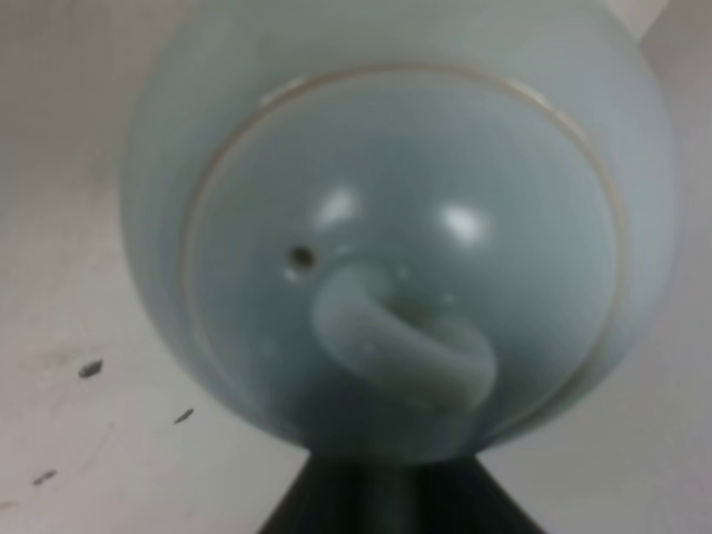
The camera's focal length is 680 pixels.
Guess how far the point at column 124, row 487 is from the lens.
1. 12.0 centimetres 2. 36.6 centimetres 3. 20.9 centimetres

2

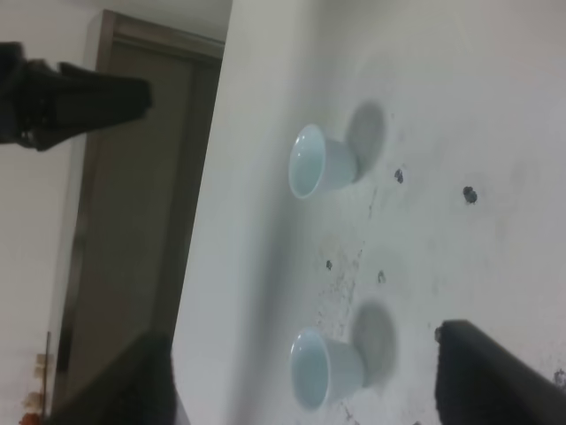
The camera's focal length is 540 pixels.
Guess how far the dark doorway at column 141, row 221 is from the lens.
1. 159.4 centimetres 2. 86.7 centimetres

1

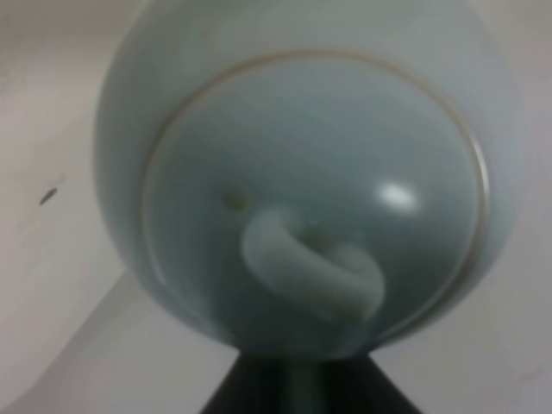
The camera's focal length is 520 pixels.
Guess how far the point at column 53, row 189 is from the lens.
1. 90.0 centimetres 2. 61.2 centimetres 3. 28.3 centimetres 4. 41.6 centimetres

3

